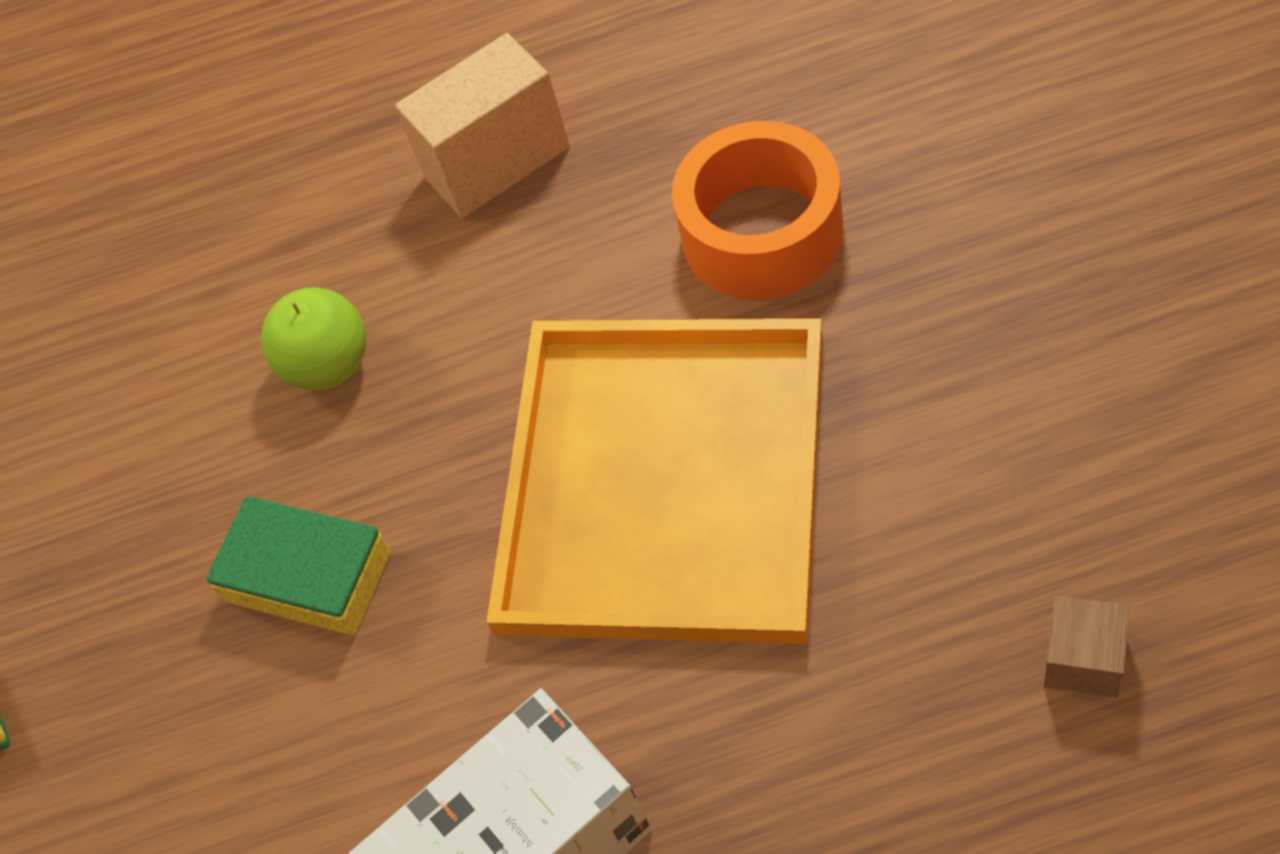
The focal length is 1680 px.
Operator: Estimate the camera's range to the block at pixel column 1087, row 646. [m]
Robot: ~0.863 m
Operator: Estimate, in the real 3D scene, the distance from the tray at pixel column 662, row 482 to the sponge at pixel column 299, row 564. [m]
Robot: ~0.215 m
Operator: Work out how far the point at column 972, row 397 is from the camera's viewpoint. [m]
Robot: ~0.987 m
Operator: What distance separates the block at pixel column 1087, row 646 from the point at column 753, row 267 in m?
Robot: ~0.307 m
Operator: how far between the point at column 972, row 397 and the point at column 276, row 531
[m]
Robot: ~0.415 m
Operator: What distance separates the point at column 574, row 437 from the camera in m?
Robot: ~1.012 m
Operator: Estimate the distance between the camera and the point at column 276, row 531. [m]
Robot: ~0.978 m
